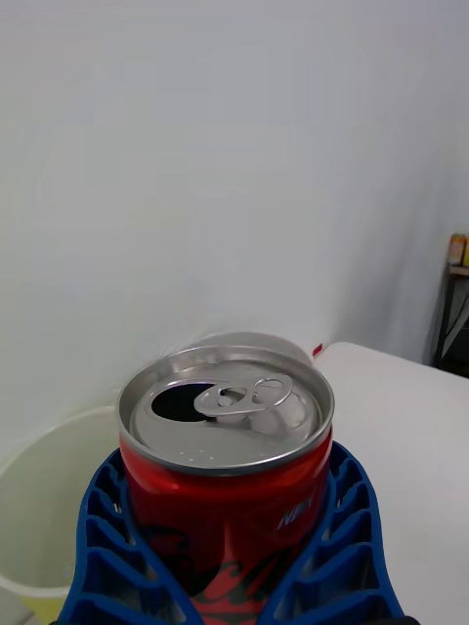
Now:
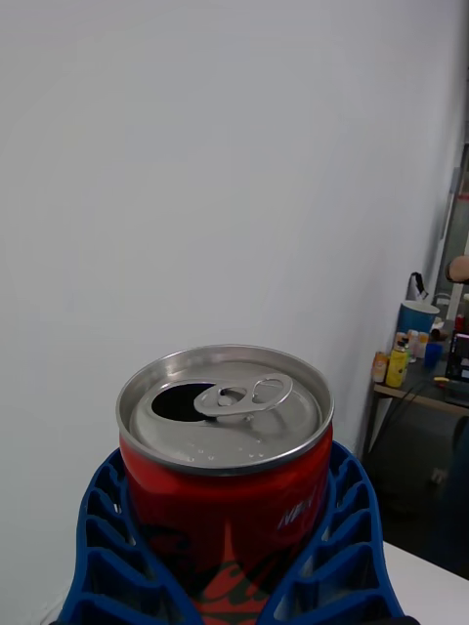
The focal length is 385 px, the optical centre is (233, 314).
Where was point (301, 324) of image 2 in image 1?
[347, 193]
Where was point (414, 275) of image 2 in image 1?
out of view
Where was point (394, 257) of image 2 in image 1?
out of view
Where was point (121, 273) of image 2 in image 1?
[191, 145]
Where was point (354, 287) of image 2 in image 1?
[411, 161]
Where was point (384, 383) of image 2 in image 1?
[461, 264]
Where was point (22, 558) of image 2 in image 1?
[157, 313]
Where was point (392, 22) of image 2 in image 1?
out of view
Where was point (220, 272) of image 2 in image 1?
[263, 145]
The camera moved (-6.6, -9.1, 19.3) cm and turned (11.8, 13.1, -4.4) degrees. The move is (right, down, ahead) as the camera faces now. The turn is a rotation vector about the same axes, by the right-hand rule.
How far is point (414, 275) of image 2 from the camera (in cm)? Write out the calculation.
Match in image 1: out of view, so can't triangulate
Depth by eye: about 236.6 cm
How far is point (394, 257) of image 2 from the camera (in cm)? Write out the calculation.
Match in image 1: out of view, so can't triangulate
Depth by eye: about 158.3 cm
